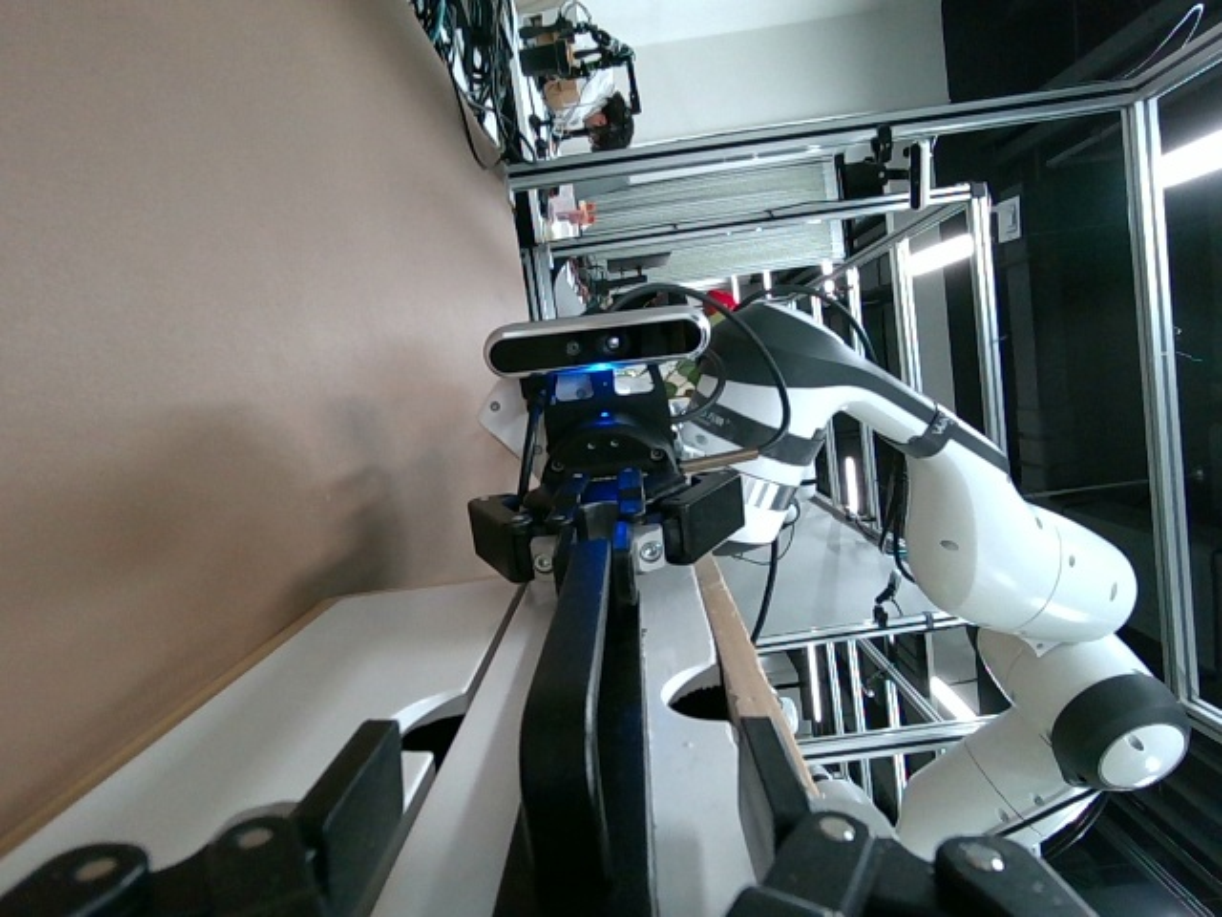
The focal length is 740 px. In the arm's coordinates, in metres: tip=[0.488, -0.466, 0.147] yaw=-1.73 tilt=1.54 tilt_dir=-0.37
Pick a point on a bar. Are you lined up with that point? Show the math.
Bar: pixel (583, 667)
Spot straight below the gripper: left of the image
Error right in the image ~ -0.020 m, after correcting for the viewing angle (in raw pixels, the point is right of the landing spot)
Error up in the image ~ -0.001 m
Image right, in the arm's axes = (cos(yaw), sin(yaw)) = (cos(-1.73), sin(-1.73)) = (-0.159, -0.987)
Image up, in the arm's axes = (-sin(yaw), cos(yaw)) = (0.987, -0.159)
Move = error right * image right + error up * image up = -0.020 * (-0.159, -0.987) + (-0.001) * (0.987, -0.159) = (0.002, 0.020) m
New position = tip + move = (0.488, -0.466) + (0.002, 0.020) = (0.490, -0.446) m
Distance to move = sqrt(0.002**2 + 0.020**2) = 0.02010 m
Lined up (within 0.02 m)? 0.02010 >= 0.02, so no
